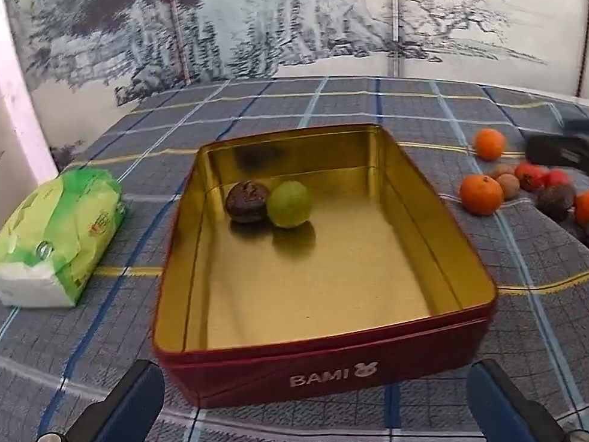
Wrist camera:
[INFO] the tangerine at 480,194 distance from viewpoint (cm): 28.5
[INFO] breadth of the green fruit at 290,202 (cm): 3.5
[INFO] the tangerine at 480,194–the dark brown fruit at 246,199 distance (cm): 19.5
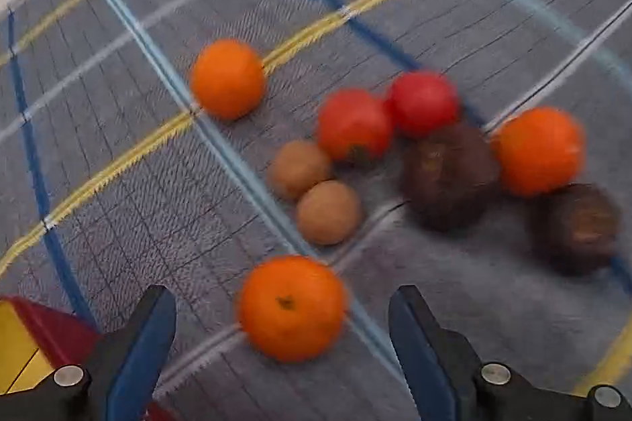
[INFO] the dark brown fruit at 451,168 distance from viewpoint (cm): 14.3
[INFO] breadth of the tangerine at 291,301 (cm): 3.7
[INFO] the dark brown fruit at 451,168–the tangerine at 291,301 distance (cm): 7.5
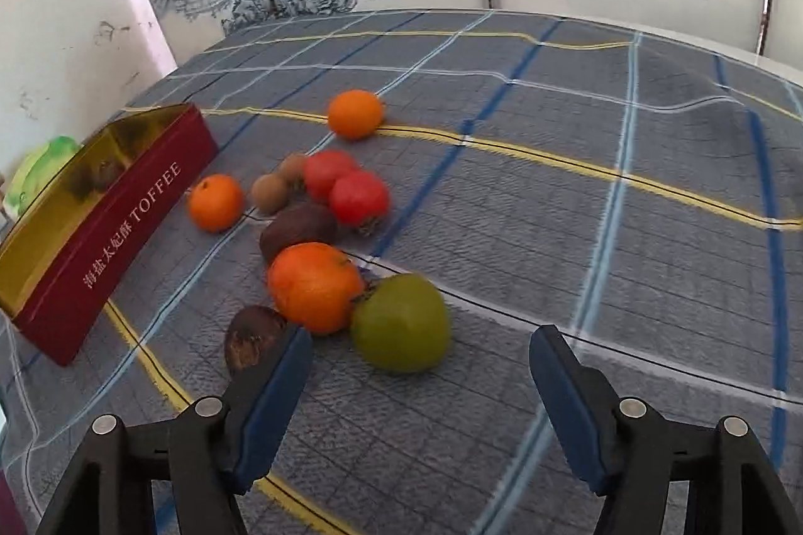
[INFO] the dark wrinkled fruit at 254,329 distance from viewpoint (cm): 14.2
[INFO] the cloth at 708,227–the dark wrinkled fruit at 254,329 distance (cm): 22.9
